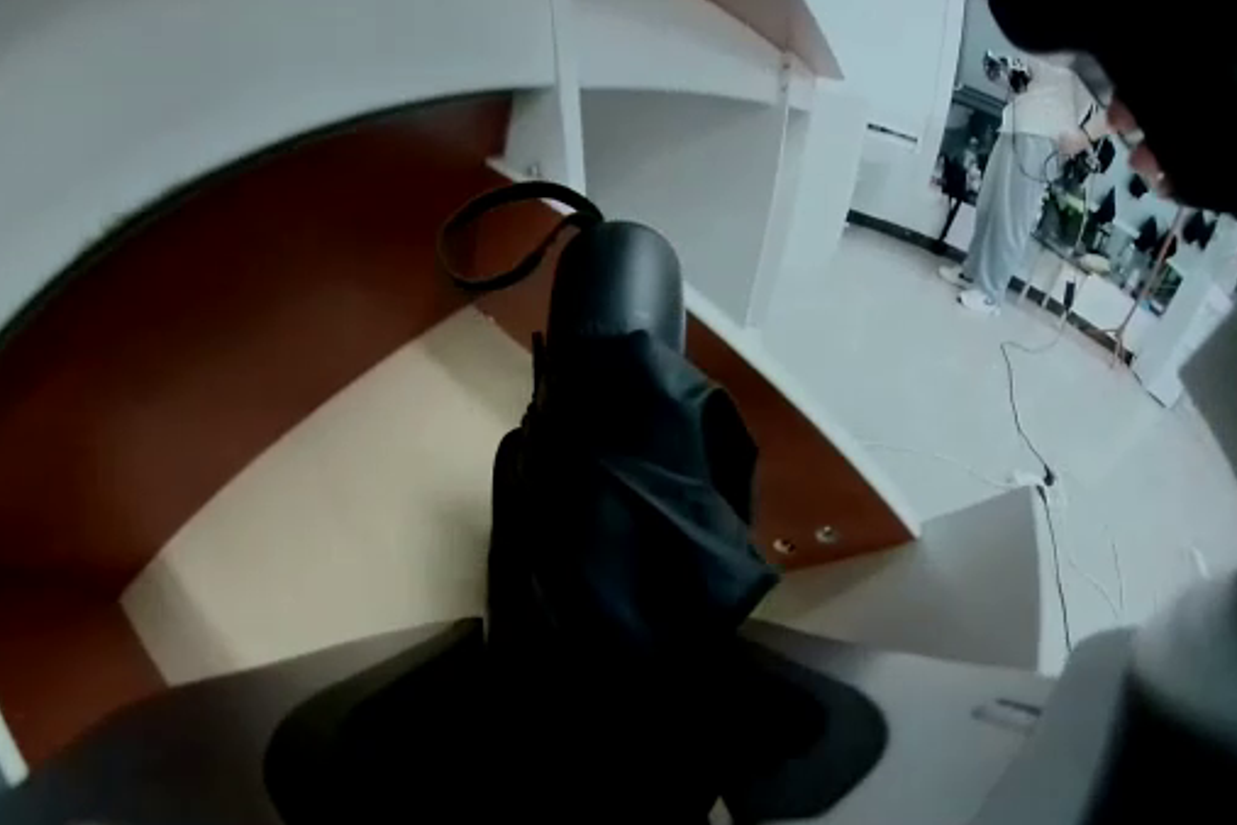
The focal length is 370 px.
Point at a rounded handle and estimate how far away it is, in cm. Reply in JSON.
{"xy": [613, 286], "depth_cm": 9.8}
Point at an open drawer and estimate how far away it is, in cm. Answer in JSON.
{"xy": [323, 506], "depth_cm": 15.7}
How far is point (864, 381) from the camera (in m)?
0.971
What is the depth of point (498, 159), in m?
0.146
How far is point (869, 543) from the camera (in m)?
0.155
